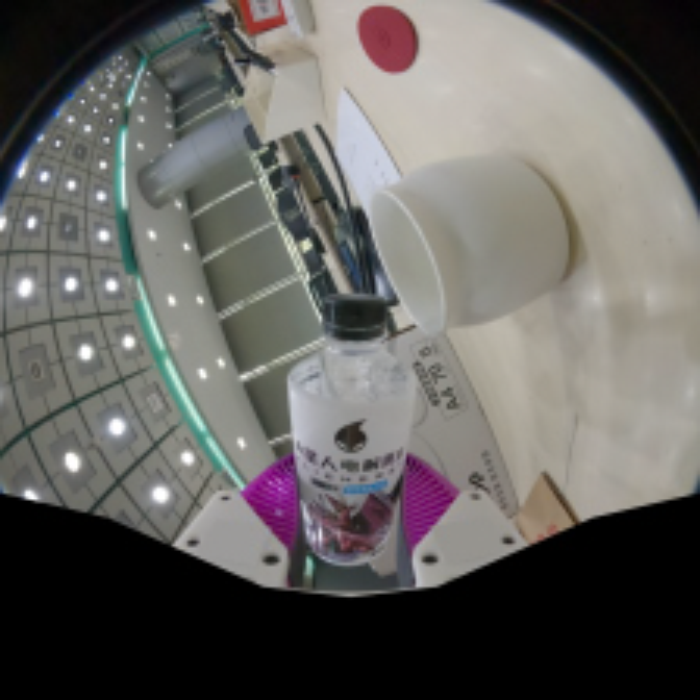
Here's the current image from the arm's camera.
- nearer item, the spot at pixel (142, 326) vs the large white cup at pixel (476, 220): the large white cup at pixel (476, 220)
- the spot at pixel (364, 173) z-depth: 13.6 inches
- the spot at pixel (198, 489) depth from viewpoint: 94.2 inches
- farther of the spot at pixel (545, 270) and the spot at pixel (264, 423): the spot at pixel (264, 423)
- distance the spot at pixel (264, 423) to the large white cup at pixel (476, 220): 220.6 inches
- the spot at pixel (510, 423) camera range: 10.0 inches
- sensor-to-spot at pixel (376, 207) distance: 5.3 inches
